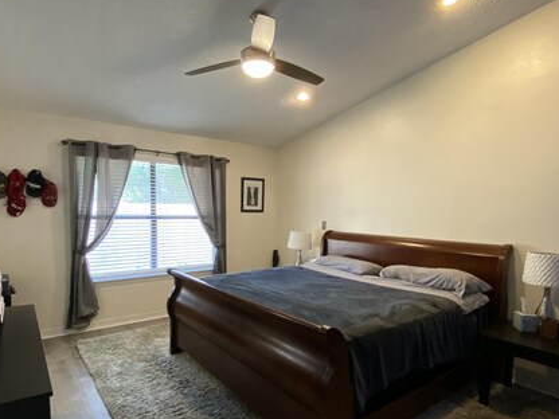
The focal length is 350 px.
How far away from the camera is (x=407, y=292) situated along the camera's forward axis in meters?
3.00

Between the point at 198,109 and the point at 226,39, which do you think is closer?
the point at 226,39

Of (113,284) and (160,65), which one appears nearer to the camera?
(160,65)

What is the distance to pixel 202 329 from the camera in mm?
2748

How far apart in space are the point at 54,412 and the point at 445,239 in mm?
3631

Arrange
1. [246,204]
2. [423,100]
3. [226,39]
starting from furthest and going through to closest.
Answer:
[246,204] → [423,100] → [226,39]

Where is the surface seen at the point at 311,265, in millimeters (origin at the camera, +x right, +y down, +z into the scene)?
(374, 698, 4265)

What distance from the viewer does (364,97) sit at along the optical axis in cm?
430

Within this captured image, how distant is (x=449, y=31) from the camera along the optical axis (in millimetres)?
3223

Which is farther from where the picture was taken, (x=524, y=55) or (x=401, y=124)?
(x=401, y=124)

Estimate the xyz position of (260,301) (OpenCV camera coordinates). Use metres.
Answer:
(-0.15, 0.68, 2.52)

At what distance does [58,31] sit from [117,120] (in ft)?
4.99

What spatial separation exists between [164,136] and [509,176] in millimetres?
3701

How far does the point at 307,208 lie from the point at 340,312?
2.86 m

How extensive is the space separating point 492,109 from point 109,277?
4313 mm

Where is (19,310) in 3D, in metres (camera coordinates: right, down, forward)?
(-1.65, 0.65, 2.10)

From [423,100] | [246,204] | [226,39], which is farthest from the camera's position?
[246,204]

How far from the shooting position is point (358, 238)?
14.1 ft

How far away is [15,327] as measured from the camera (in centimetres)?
182

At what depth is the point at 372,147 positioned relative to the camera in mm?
4270

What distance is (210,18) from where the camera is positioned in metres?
2.59

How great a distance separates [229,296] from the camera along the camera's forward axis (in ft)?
8.20

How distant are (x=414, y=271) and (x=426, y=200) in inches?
32.2
